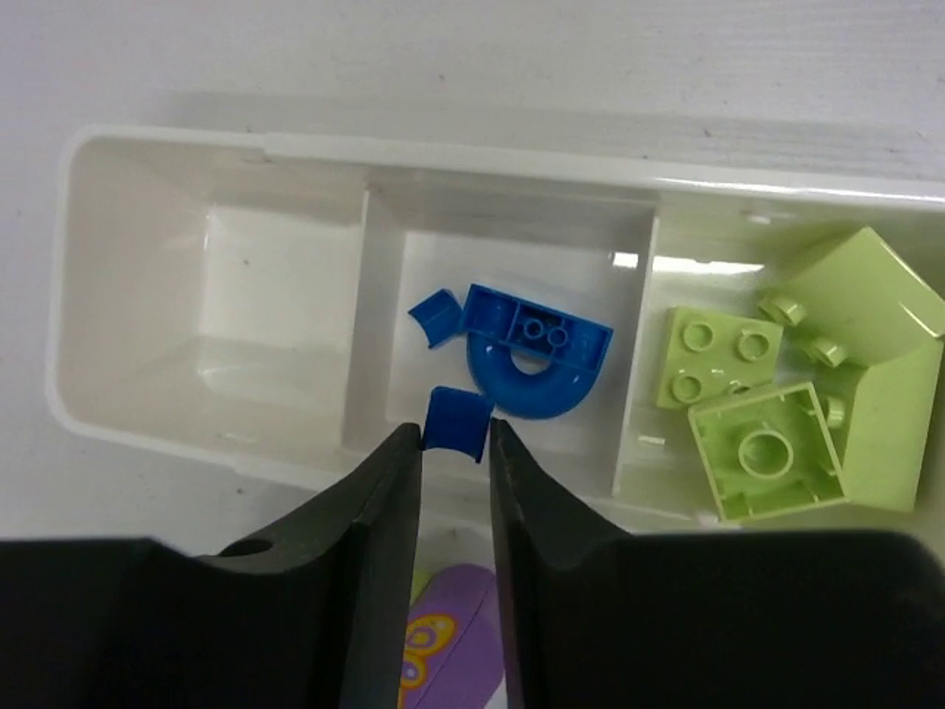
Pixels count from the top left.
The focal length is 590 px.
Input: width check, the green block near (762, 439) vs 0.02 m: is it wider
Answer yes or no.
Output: yes
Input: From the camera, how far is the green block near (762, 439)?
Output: 0.154 m
